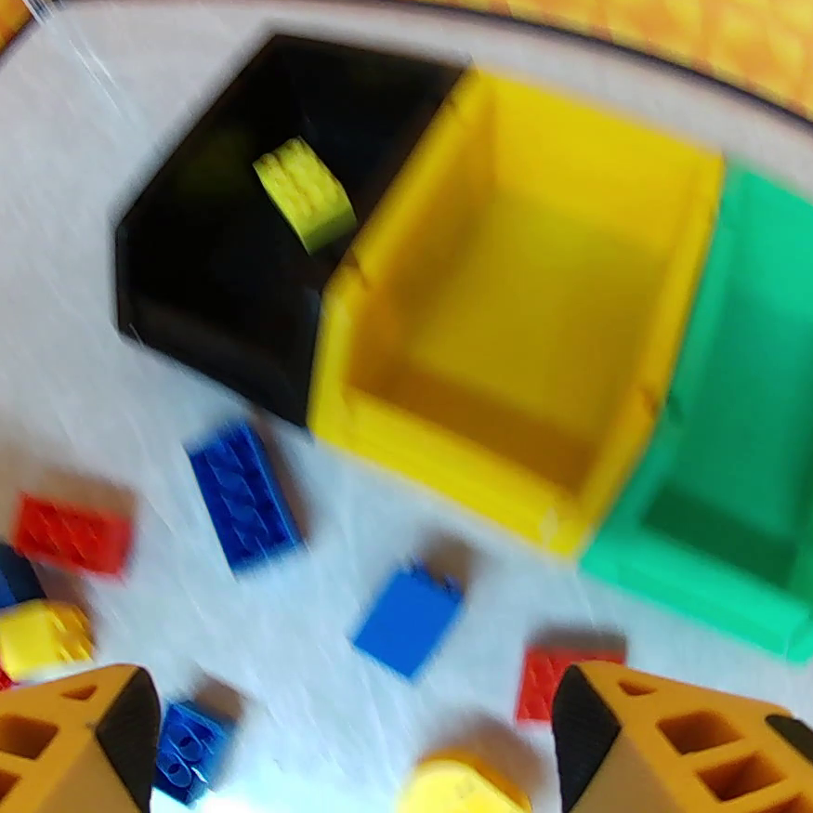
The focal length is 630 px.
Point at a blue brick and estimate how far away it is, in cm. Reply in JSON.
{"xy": [242, 491], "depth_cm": 27.3}
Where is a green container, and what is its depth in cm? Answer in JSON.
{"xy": [762, 517], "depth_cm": 22.9}
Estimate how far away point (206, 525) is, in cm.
29.1
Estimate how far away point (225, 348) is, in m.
0.272
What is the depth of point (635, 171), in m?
0.253
